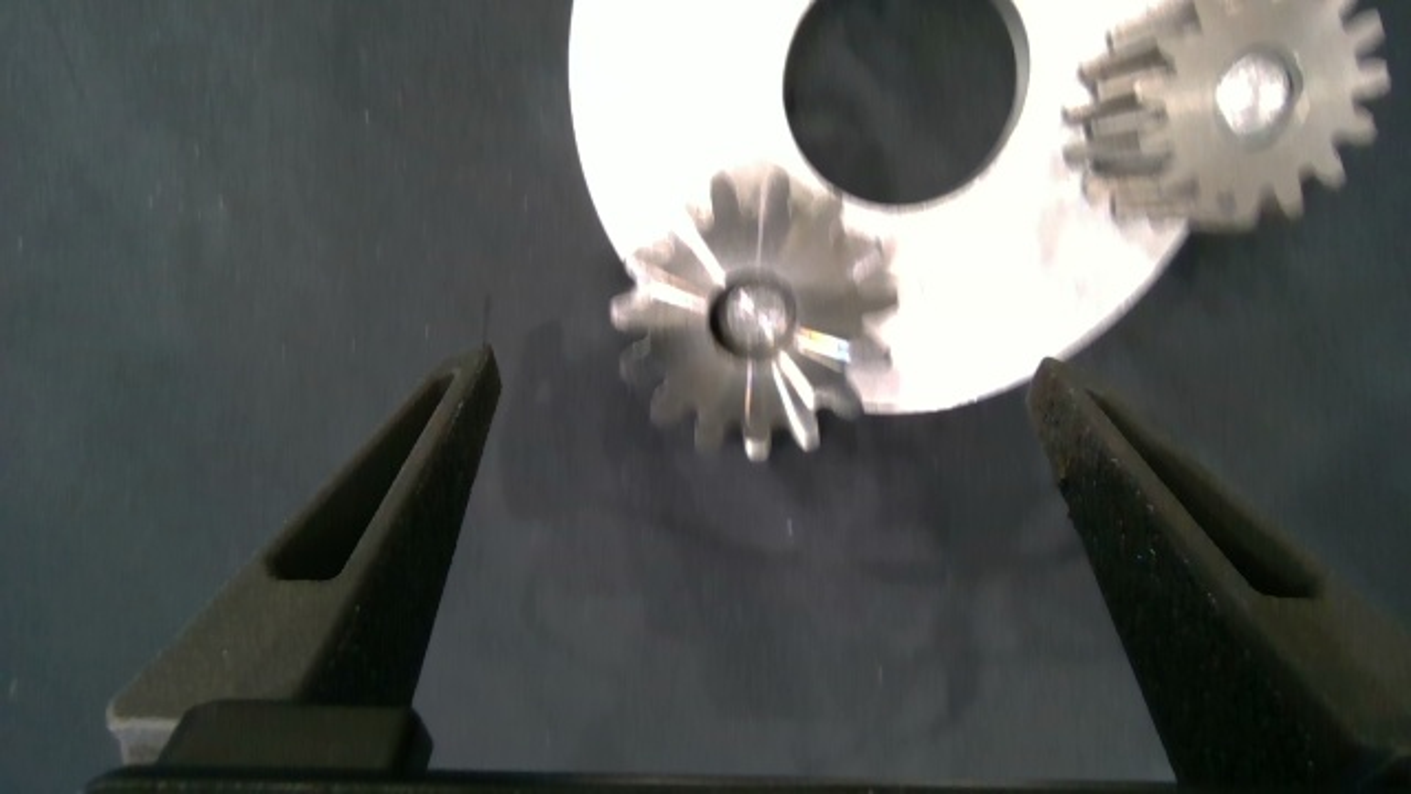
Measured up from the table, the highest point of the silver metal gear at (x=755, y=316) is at 39 millimeters.
